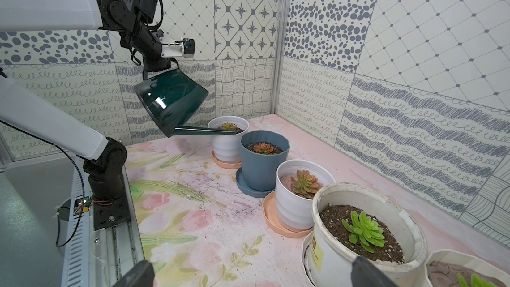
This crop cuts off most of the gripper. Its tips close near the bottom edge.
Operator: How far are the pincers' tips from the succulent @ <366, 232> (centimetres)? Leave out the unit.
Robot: 31.3
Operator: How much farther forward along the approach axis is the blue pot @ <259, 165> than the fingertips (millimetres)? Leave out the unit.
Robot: 394
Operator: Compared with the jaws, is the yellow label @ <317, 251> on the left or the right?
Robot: right
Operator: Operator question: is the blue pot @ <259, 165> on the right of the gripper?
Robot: Yes
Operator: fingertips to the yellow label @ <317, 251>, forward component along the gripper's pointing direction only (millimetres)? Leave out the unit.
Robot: 188
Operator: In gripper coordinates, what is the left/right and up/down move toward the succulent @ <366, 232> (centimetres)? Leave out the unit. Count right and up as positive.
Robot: 18.7, -17.2
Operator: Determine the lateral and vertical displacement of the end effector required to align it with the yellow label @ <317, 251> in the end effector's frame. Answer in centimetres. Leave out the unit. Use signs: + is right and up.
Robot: 11.6, -22.1
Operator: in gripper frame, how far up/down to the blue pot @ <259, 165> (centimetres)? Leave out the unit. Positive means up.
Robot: -18.0
